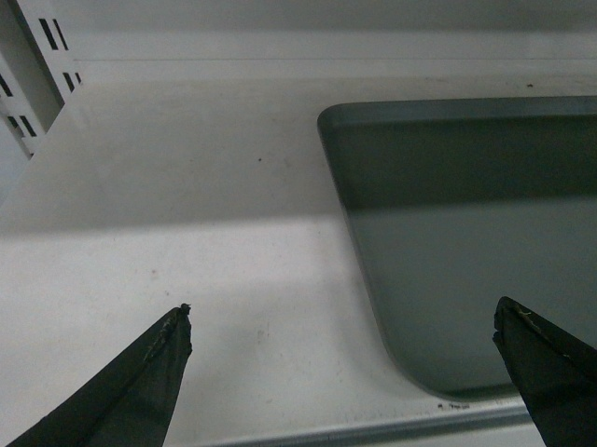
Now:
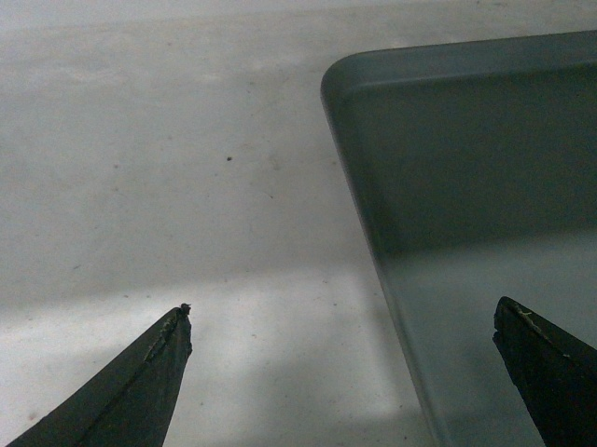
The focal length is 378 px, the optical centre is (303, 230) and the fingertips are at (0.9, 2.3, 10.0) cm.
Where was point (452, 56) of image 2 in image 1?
[401, 108]
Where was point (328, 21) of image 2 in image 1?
[324, 86]
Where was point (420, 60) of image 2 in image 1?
[381, 109]
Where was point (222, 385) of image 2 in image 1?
[254, 264]
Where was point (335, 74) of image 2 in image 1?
[327, 115]
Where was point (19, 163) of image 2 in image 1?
[131, 156]
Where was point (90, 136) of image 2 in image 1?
[174, 144]
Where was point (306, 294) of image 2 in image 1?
[302, 227]
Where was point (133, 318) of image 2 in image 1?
[205, 233]
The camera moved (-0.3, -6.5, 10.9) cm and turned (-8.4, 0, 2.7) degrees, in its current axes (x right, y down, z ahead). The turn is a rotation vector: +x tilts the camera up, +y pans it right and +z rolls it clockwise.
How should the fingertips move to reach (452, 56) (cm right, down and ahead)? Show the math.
Match in image 1: (401, 108)
Lens distortion: small
With the camera's turn undone = (401, 108) rotated by (8.4, 0, -2.7) degrees = (400, 38)
Parallax in x = 400 − 452 = -52 px
Pixels from centre = 400 − 303 = 97 px
Depth = (focal length × move right − pixels from centre × move ahead) ÷ parallax = (378 × (-0.3) − 97 × 10.9) ÷ (-52) = (-113.4 − 1057.3) ÷ (-52) = -1170.7 ÷ (-52) = 22.5 cm
Right of the camera ≈ 9.0 cm
Down from the camera ≈ -10.5 cm
Offset = (right, down, depth) − fingertips = (9.0, -10.5, 22.5) − (0.9, 2.3, 10.0) = (8.1, -12.8, 12.5) cm
Between the fingers? no
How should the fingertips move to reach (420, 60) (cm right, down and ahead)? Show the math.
Match in image 1: (381, 109)
Lens distortion: small
With the camera's turn undone = (381, 109) rotated by (8.4, 0, -2.7) degrees = (378, 41)
Parallax in x = 378 − 420 = -42 px
Pixels from centre = 378 − 303 = 75 px
Depth = (focal length × move right − pixels from centre × move ahead) ÷ parallax = (378 × (-0.3) − 75 × 10.9) ÷ (-42) = (-113.4 − 817.5) ÷ (-42) = -930.9 ÷ (-42) = 22.2 cm
Right of the camera ≈ 6.9 cm
Down from the camera ≈ -10.2 cm
Offset = (right, down, depth) − fingertips = (6.9, -10.2, 22.2) − (0.9, 2.3, 10.0) = (6.0, -12.5, 12.2) cm
Between the fingers? no
